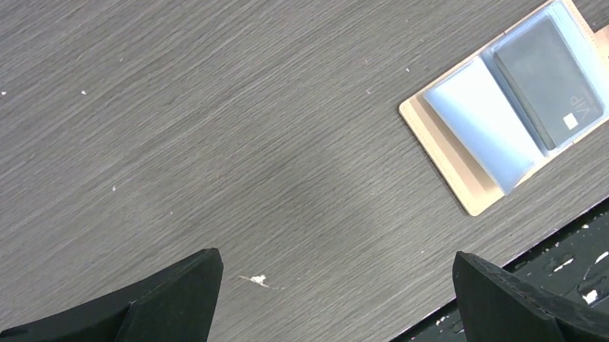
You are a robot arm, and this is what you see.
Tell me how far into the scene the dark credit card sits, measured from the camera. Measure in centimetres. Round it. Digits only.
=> 30
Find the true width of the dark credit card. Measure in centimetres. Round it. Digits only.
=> 5
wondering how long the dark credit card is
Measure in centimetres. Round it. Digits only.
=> 9
